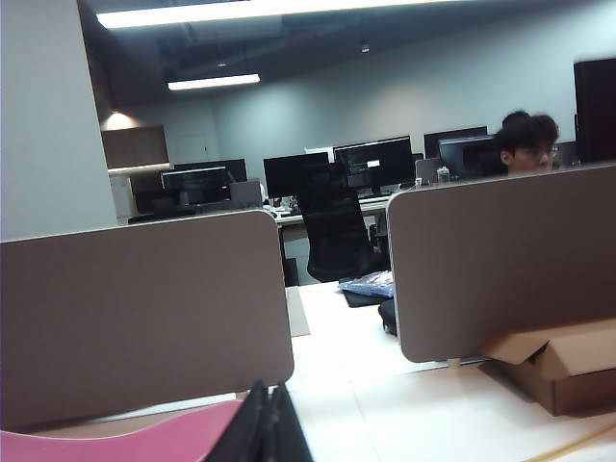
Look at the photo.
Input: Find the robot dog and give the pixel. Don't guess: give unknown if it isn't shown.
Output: unknown
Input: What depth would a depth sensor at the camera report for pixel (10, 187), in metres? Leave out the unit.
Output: 2.00
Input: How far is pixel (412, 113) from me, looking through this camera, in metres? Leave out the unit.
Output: 4.84
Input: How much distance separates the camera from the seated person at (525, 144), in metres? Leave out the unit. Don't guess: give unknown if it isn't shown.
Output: 1.66
